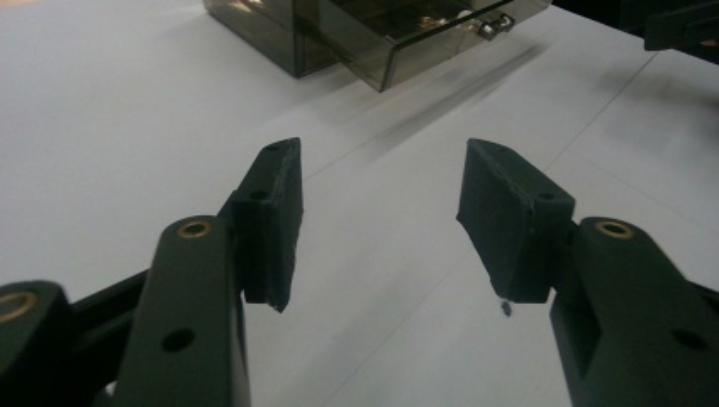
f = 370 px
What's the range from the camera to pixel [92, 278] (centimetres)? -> roughly 16.1 cm
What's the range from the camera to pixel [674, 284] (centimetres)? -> roughly 6.1 cm
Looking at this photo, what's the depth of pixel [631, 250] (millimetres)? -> roughly 69 mm
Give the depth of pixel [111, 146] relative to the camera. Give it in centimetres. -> roughly 21.2 cm
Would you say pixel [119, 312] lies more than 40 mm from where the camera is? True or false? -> true
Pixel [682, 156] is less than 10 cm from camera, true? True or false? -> false
